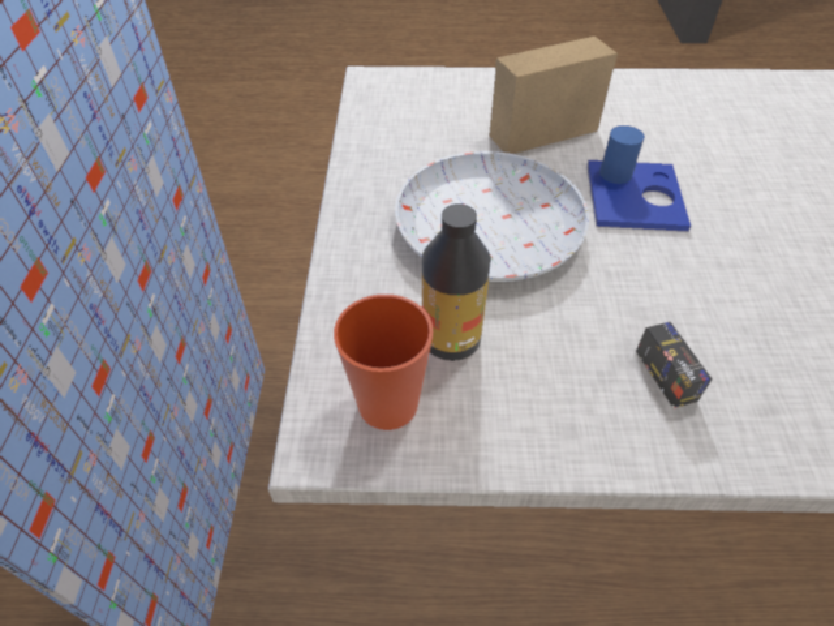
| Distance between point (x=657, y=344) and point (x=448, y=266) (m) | 0.218m |
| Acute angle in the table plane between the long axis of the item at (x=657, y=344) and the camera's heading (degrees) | 16° |
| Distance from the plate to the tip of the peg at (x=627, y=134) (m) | 0.058m |
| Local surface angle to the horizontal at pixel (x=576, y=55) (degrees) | 1° |
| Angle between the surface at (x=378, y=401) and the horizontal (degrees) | 84° |
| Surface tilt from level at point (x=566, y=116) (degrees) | 90° |
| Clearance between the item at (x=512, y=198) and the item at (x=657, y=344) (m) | 0.119m |
